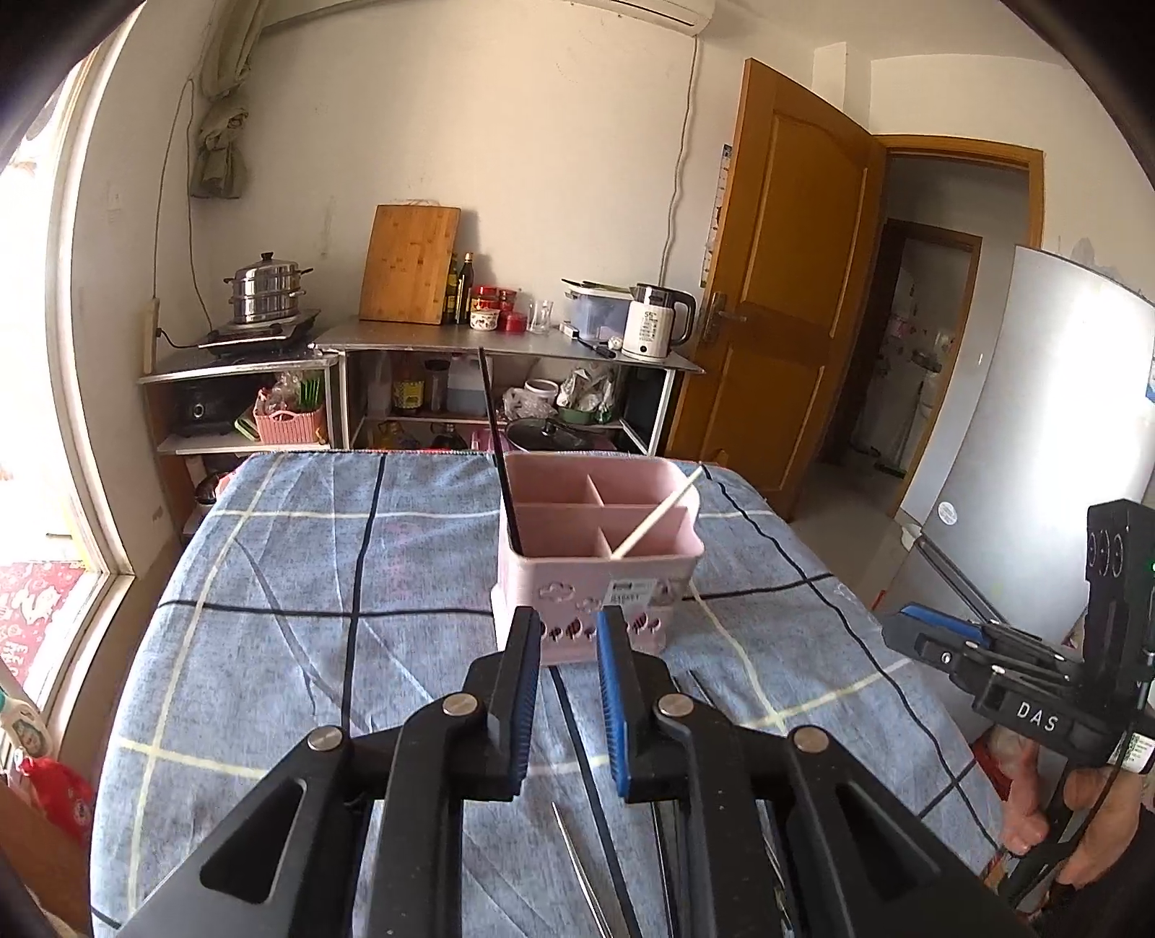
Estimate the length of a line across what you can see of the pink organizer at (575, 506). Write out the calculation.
Actual size ≈ 16.9 cm
Opposite edges: (593, 659), (602, 456)
Size in pixels = √((602 − 593)² + (659 − 456)²) = 203 px
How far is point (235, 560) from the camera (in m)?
0.357
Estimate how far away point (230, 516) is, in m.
0.411
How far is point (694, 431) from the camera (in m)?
1.626
